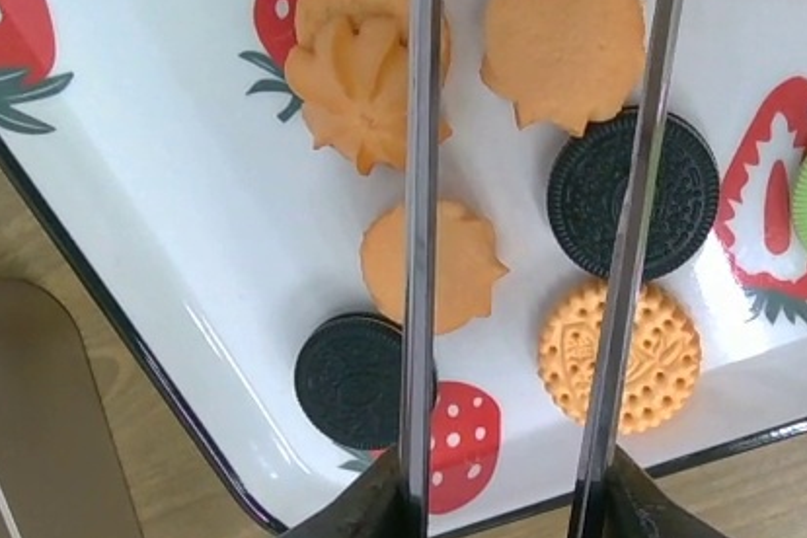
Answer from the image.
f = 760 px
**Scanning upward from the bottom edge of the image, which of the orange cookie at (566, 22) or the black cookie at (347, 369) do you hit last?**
The orange cookie

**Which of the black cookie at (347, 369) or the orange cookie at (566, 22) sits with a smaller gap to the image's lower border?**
The black cookie

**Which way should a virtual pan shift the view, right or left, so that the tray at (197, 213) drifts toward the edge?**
Right

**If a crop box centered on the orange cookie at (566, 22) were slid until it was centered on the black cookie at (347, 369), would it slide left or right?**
Left

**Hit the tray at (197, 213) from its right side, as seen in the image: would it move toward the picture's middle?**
No

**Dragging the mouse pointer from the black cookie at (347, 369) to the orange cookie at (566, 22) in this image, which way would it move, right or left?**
Right

